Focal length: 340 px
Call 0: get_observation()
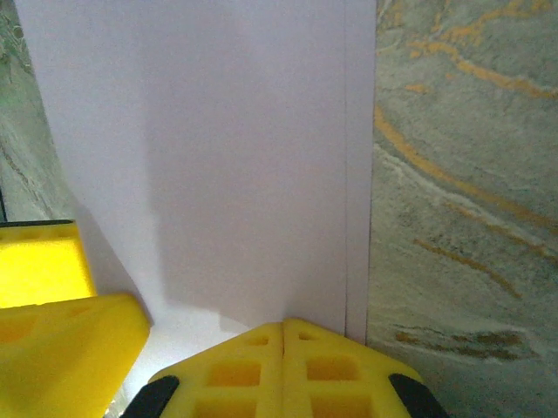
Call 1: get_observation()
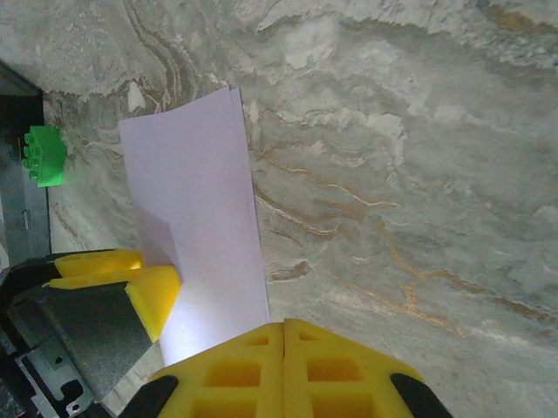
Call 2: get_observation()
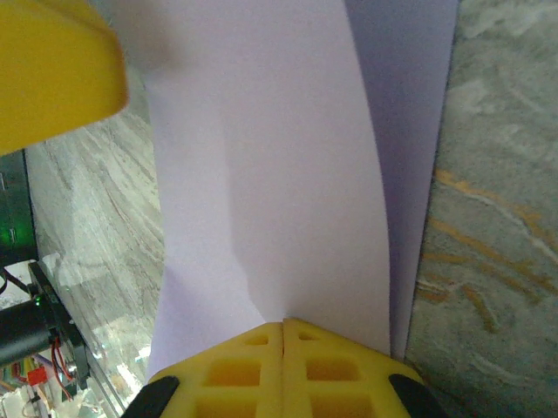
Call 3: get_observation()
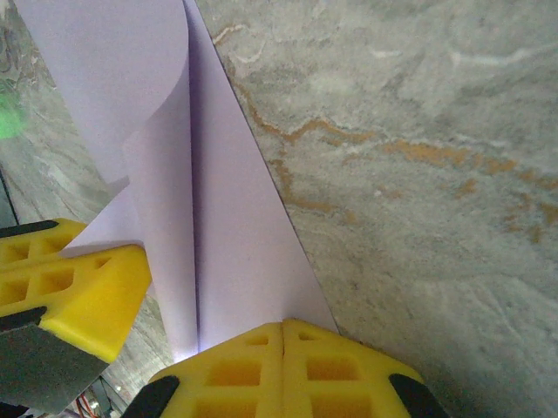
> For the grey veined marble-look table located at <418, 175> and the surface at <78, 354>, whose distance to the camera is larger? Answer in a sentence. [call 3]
The surface at <78, 354> lies farther out.
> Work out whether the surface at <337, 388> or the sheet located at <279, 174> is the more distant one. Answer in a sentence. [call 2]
That's the sheet located at <279, 174>.
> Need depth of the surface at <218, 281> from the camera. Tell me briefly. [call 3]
Maybe 0.109 m.
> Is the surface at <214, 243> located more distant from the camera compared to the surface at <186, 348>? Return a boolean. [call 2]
False
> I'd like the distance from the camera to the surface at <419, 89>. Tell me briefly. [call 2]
Depth: 0.055 m.
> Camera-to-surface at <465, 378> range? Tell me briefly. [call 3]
Close to 0.061 m.
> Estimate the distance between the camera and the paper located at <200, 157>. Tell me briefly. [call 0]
Somewhere near 0.088 m.
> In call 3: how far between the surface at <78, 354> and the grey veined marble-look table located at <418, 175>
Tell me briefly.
Straight line: 0.120 m.
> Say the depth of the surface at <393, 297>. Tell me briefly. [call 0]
0.070 m.
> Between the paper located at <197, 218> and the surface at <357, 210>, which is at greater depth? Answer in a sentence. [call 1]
The paper located at <197, 218> sits farther back.
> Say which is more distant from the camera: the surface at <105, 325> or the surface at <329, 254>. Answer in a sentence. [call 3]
The surface at <105, 325> is the farther one.
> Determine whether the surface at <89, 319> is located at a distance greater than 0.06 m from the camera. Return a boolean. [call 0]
True
